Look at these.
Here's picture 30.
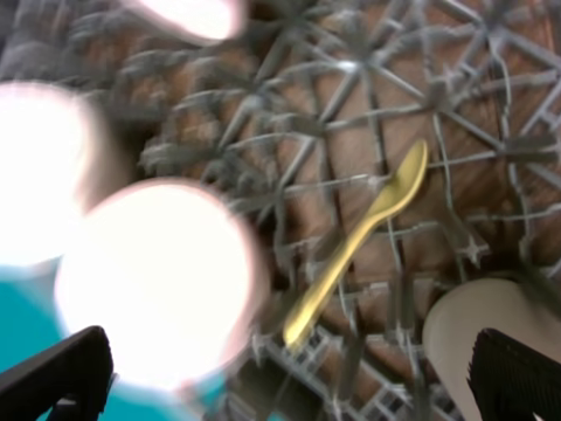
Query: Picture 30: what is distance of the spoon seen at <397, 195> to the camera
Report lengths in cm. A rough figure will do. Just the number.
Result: 23
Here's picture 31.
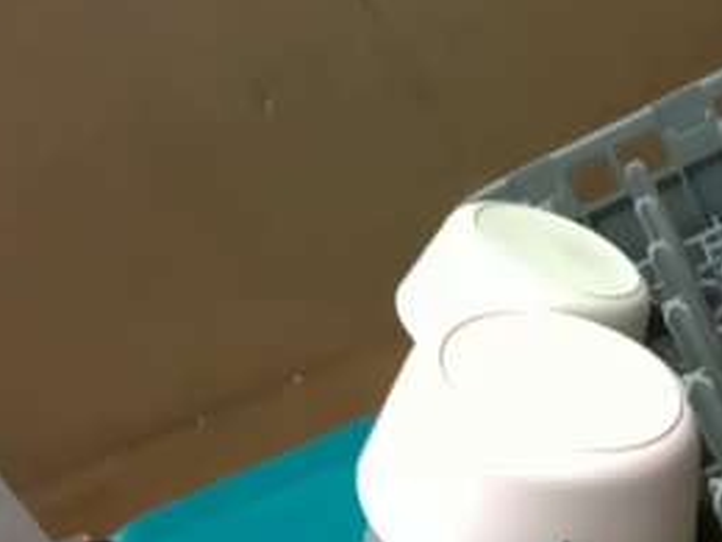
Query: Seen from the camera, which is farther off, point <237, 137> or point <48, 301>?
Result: point <48, 301>
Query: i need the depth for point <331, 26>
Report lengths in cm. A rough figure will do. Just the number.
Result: 60
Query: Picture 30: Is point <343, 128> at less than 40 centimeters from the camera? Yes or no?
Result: yes
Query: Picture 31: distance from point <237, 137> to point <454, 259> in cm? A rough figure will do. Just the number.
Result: 31
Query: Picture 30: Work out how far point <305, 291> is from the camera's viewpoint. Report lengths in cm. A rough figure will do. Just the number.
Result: 27
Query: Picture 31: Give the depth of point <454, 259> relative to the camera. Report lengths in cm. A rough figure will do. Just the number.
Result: 39
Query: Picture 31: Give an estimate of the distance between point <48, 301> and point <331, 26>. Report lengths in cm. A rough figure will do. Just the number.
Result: 33
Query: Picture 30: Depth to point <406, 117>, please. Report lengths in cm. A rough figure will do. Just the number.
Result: 24
